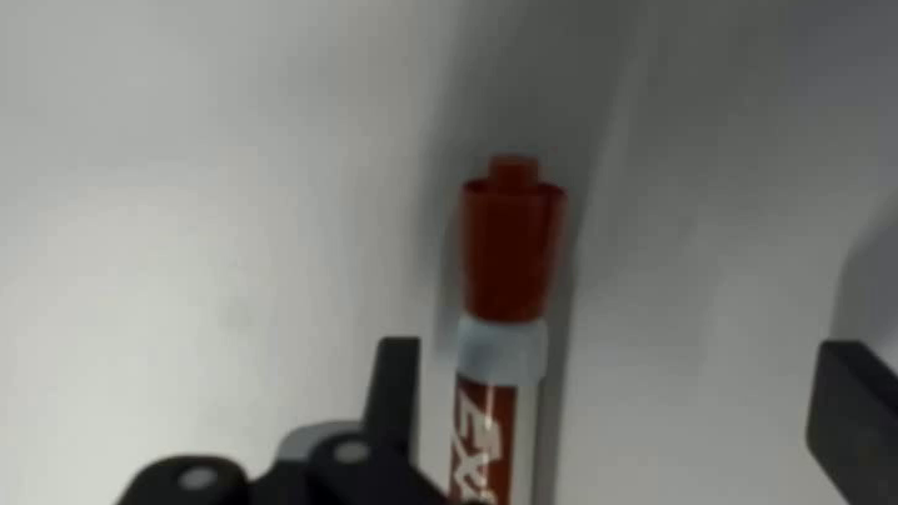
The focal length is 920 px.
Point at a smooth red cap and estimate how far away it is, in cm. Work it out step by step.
Pixel: (513, 205)
Edge pixels: (513, 155), (513, 321)
Apparent size = 321 − 155 = 166 px
Actual size ≈ 3.0 cm
Distance from the camera = focal length × actual size ÷ apparent size = 920 × 3.0 ÷ 166 = 16.6 cm
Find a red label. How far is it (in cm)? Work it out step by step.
Pixel: (484, 403)
Edge pixels: (451, 445), (511, 449)
Apparent size = √((511 − 451)² + (449 − 445)²) = 60 px
Actual size ≈ 1.2 cm
Distance from the camera = focal length × actual size ÷ apparent size = 920 × 1.2 ÷ 60 = 18.4 cm
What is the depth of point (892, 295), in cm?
18.0
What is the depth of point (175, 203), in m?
0.177
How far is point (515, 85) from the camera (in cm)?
16.8
